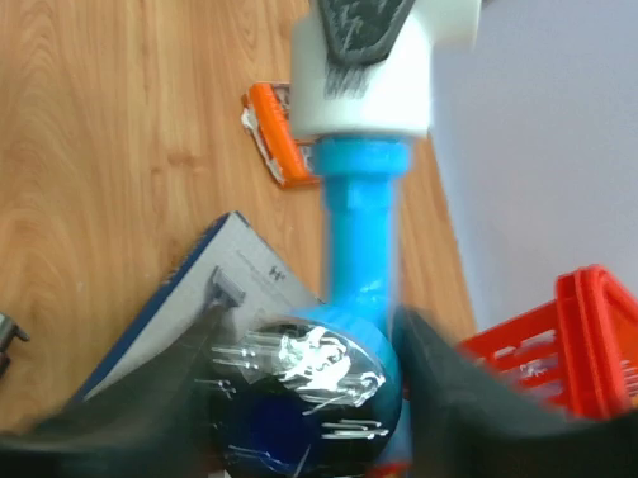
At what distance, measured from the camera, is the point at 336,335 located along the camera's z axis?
11.2 cm

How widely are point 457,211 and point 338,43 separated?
0.682 metres

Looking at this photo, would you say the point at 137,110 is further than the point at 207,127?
No

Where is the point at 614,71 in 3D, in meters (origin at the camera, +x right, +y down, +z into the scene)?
(0.357, -0.202, 0.668)

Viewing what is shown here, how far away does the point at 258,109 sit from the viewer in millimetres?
514

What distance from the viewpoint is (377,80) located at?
12.7 cm

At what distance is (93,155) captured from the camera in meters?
0.387

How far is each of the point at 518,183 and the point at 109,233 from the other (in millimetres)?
542

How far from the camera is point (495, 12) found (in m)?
0.801

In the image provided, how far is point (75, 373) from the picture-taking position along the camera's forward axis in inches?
12.67

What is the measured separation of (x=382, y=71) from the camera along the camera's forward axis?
12.7 centimetres

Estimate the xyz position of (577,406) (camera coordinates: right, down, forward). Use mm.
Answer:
(134, 87, 280)

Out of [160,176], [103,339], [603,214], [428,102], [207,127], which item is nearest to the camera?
[428,102]

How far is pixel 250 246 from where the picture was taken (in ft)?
1.373

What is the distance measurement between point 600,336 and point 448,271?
1.350 feet

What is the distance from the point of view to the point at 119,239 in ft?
1.238

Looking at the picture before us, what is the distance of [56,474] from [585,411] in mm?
286

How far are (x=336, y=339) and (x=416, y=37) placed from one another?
73mm

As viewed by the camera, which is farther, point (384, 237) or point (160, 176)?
point (160, 176)

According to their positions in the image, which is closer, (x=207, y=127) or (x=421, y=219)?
(x=207, y=127)

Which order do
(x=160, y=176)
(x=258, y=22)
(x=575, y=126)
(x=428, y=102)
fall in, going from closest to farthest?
(x=428, y=102) → (x=160, y=176) → (x=258, y=22) → (x=575, y=126)

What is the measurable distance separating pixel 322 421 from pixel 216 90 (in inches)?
17.63

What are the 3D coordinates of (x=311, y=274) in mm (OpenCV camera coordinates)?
(-7, 33, 508)
